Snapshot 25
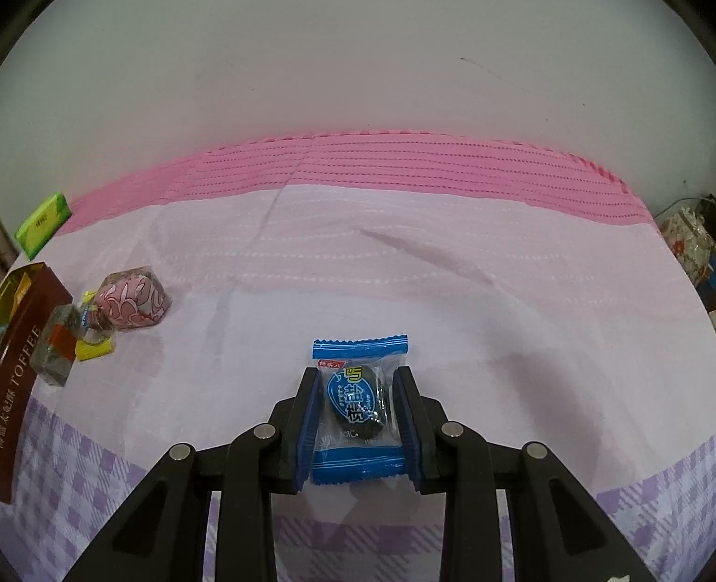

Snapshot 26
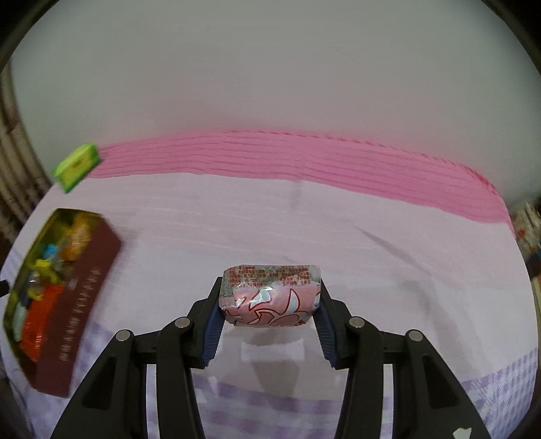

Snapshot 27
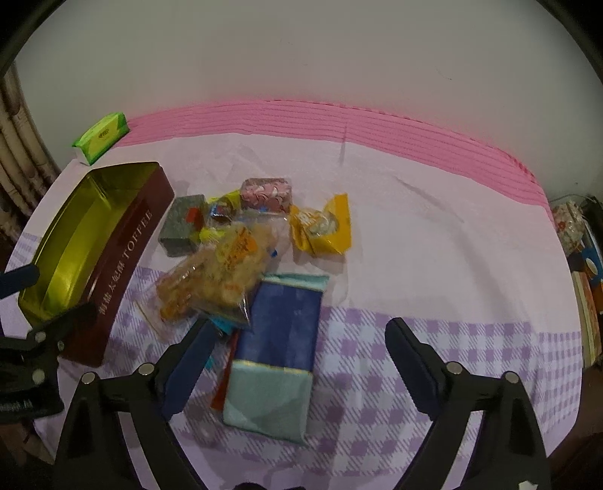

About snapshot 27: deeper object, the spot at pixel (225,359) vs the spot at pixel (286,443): the spot at pixel (225,359)
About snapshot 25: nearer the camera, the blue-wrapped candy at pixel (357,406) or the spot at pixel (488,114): the blue-wrapped candy at pixel (357,406)
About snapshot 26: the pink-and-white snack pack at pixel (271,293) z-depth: 93 mm
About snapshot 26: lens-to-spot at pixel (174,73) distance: 296 mm
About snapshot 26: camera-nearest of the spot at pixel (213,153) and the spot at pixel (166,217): the spot at pixel (166,217)
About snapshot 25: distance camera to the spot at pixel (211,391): 120 mm
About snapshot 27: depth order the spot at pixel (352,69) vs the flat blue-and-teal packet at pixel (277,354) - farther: the spot at pixel (352,69)
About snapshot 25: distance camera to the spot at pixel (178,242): 205 mm
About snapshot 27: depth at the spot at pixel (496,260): 205 mm
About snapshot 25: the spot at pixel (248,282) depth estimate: 168 mm
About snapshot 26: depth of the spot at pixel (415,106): 265 mm
